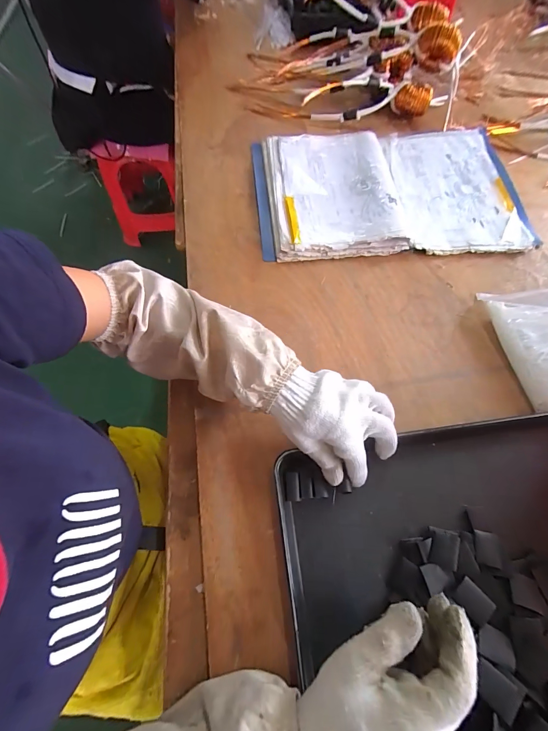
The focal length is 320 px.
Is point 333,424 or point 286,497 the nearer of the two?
point 333,424

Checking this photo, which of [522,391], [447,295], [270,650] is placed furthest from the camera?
[447,295]

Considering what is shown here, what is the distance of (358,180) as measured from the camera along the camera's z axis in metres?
0.559

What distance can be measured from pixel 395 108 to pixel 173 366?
2.373 feet

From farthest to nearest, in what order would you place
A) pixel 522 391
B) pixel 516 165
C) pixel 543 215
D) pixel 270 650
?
pixel 516 165
pixel 543 215
pixel 522 391
pixel 270 650

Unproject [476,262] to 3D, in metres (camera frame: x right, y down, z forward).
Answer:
(0.337, -0.170, 0.508)

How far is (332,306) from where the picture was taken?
0.468 meters

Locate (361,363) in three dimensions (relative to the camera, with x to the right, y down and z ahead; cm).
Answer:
(12.3, -0.2, 43.5)

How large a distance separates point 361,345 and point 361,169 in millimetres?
355

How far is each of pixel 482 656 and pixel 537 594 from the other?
8.4 cm

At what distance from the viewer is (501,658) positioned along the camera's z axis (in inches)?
10.69

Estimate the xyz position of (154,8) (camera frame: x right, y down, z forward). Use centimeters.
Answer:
(-30.6, -92.7, 83.8)

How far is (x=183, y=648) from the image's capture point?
31.4 cm

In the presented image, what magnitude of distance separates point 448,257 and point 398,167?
0.740 ft

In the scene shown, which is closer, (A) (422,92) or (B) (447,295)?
(B) (447,295)

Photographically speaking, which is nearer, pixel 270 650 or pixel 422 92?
pixel 270 650

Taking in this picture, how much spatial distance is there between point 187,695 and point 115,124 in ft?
4.581

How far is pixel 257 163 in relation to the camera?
0.598m

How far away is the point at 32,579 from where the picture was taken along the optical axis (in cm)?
21.3

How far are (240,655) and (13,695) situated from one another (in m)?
0.184

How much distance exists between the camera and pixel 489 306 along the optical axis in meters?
0.444

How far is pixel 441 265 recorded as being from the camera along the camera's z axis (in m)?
0.506

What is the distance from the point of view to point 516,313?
16.76 inches
